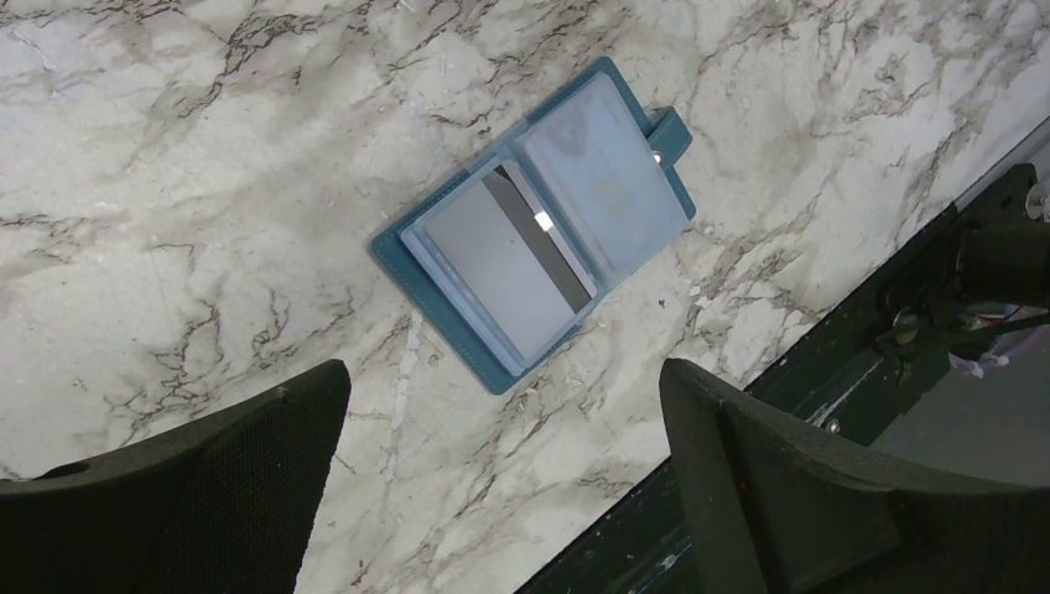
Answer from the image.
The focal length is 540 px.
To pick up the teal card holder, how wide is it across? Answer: 0.098 metres
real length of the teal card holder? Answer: 0.169 metres
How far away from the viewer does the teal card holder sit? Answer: 0.265 metres
